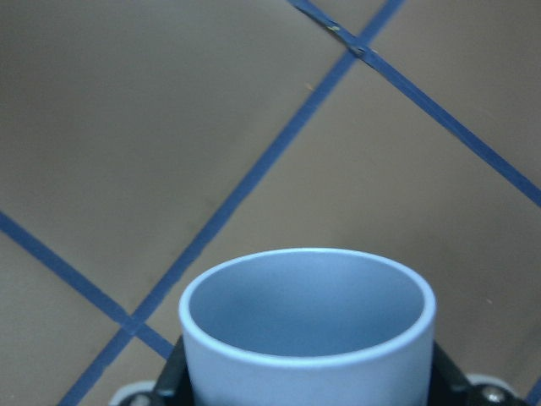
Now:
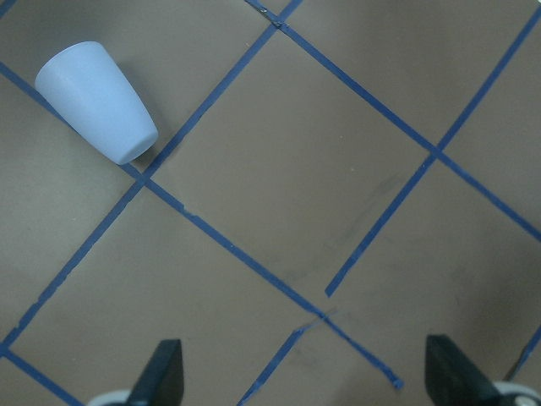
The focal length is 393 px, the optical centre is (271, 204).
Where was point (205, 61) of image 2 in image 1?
[238, 115]
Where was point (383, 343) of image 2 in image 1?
out of view
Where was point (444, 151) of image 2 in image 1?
out of view
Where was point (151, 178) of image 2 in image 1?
[147, 321]
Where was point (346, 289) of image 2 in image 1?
out of view
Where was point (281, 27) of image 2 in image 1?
[364, 56]
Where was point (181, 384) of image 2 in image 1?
on the gripper
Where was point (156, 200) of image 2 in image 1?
[156, 361]
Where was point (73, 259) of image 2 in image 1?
out of view
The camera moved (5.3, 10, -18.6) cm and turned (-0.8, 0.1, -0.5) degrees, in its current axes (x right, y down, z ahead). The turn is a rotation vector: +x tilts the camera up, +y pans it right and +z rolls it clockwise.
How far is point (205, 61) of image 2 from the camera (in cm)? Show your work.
Match in image 1: (238, 115)
Lens distortion: small
Without the rotation = (238, 115) rotated by (0.8, -0.1, 0.5) degrees = (238, 109)
Parallax in y = 109 - 61 = 48 px
Pixels from centre = 109 - 204 = -95 px
Depth = (focal length · move down - pixels from centre · move ahead) / parallax = (393 · 10 - (-95) · (-18.6)) / 48 = (3930 - 1767) / 48 = 2163 / 48 = 45.1 cm
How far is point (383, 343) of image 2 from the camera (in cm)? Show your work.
Match in image 1: out of view, so can't triangulate
Depth by eye ≈ 45.1 cm
